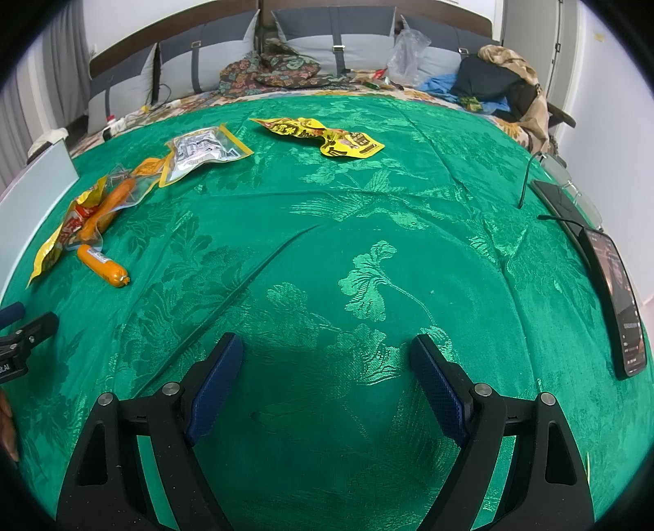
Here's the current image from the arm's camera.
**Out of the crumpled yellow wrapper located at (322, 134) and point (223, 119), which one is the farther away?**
point (223, 119)

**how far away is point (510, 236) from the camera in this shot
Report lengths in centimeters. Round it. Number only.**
16

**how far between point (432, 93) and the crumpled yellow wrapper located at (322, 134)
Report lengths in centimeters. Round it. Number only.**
92

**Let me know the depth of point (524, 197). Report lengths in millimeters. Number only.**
200

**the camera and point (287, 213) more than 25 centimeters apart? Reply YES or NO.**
NO

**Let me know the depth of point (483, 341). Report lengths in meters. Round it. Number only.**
0.11

